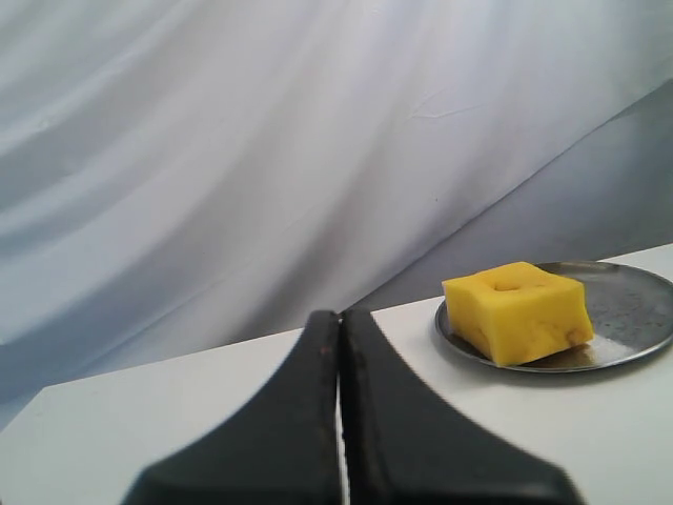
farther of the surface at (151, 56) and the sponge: the surface at (151, 56)
